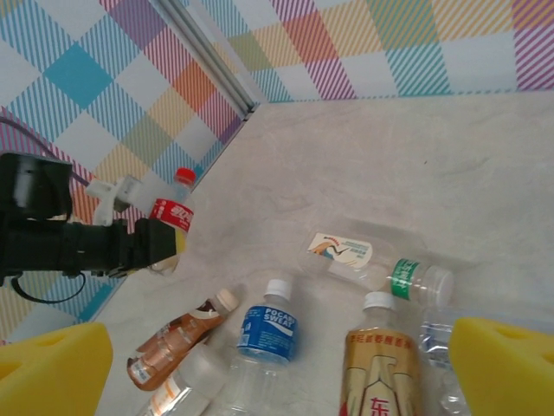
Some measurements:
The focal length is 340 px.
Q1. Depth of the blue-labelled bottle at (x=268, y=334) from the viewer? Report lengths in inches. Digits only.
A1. 14.2

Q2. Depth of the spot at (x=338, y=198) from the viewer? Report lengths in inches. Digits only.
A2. 19.9

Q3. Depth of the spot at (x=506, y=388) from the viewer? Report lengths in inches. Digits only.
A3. 2.8

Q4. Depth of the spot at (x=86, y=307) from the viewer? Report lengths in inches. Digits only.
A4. 28.8

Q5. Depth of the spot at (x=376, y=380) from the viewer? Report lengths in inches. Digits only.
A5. 10.8

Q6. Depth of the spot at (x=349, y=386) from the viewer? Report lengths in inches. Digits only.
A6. 11.2

